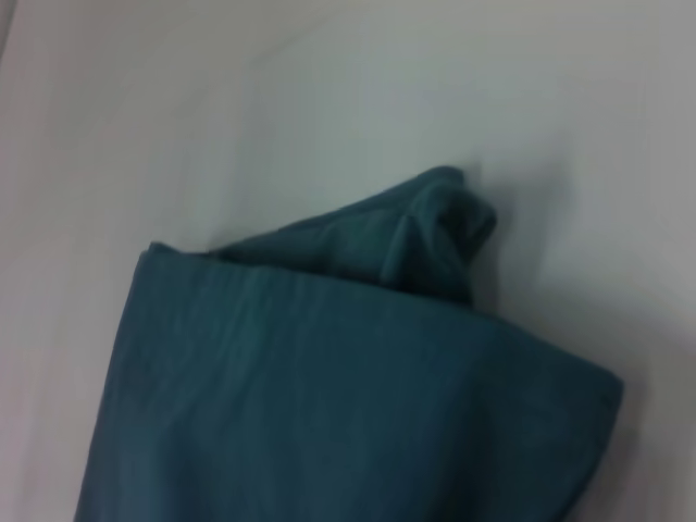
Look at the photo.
- sensor-to-surface at column 594, row 399 distance: 21 cm
- range the surface at column 587, row 346 to the surface at column 618, row 108: 9 cm
- est. distance the surface at column 430, row 129 to the surface at column 461, row 175: 4 cm
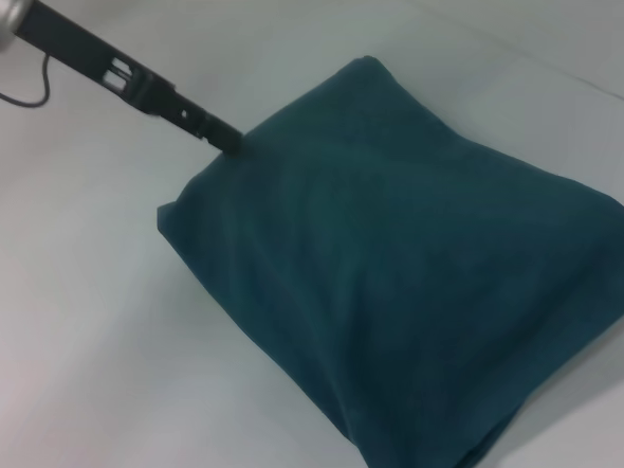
- sensor-to-shirt seen at column 406, row 281 distance: 41 cm
- range the surface at column 569, row 321 to the shirt seen at column 406, row 281: 10 cm
- est. distance the surface at column 524, row 236 to the surface at column 437, row 125: 13 cm
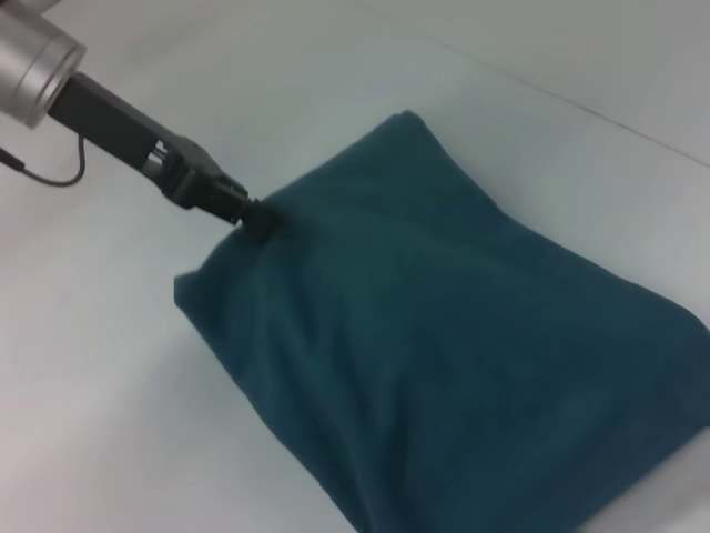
- sensor-to-shirt seen at column 465, row 356 distance: 40 cm
- range the surface at column 163, row 389 to the surface at column 109, row 395: 4 cm
- est. distance the surface at column 363, row 56 to the shirt seen at column 465, row 356: 32 cm
